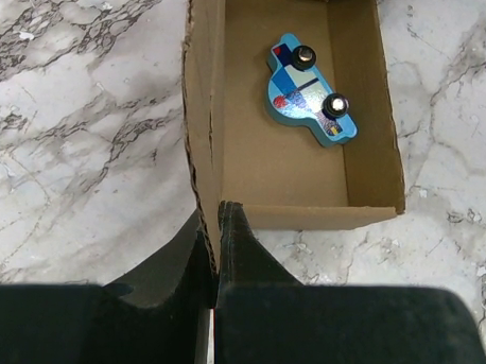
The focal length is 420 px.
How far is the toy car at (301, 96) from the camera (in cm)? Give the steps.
Real span ≈ 7.4 cm
Edge pixels: (270, 51), (334, 144)
Span in the image = sqrt((334 - 270)^2 + (144 - 51)^2) = 113 px
Depth = focal length * real span / span in the image = 420 * 7.4 / 113 = 27.5 cm
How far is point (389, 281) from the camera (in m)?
0.275
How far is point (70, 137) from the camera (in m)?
0.254
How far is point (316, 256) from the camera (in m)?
0.269
